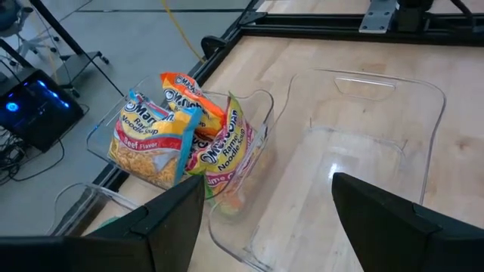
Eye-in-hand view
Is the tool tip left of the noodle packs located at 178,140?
no
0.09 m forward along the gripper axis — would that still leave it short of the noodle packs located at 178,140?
yes
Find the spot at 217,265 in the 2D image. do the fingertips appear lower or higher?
higher
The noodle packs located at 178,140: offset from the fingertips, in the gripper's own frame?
0.099 m left, 0.059 m down and 0.210 m forward
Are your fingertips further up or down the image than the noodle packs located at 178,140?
down
